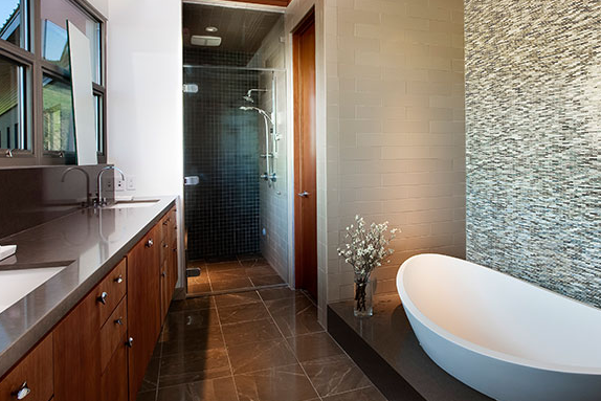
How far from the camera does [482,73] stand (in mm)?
3307

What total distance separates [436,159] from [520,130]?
0.68 meters

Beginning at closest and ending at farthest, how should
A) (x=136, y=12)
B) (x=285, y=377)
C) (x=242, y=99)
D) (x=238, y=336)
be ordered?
(x=285, y=377) → (x=238, y=336) → (x=136, y=12) → (x=242, y=99)

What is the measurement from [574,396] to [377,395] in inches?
38.6

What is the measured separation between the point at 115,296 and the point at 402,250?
240 cm

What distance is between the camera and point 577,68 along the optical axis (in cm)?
246

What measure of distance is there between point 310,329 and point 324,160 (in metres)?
1.28

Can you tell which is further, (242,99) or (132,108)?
(242,99)

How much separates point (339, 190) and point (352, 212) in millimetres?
202

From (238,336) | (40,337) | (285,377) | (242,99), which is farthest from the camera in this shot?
(242,99)

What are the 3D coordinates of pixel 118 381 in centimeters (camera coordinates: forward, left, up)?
(153, 69, -69)

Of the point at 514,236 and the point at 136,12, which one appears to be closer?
the point at 514,236

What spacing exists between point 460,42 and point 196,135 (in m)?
2.51

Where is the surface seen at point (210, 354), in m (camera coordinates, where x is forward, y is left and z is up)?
(2.70, 0.60, -1.03)

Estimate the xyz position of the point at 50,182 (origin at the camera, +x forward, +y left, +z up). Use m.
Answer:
(2.41, 1.47, 0.10)

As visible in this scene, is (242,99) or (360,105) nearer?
(360,105)

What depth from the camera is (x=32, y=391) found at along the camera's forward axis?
0.82 metres

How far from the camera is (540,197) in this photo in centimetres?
277

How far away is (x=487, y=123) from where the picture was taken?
328cm

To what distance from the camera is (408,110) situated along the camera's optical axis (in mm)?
3316

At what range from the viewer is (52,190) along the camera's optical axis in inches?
96.0

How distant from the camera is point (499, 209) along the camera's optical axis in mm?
3172

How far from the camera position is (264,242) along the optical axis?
15.2ft
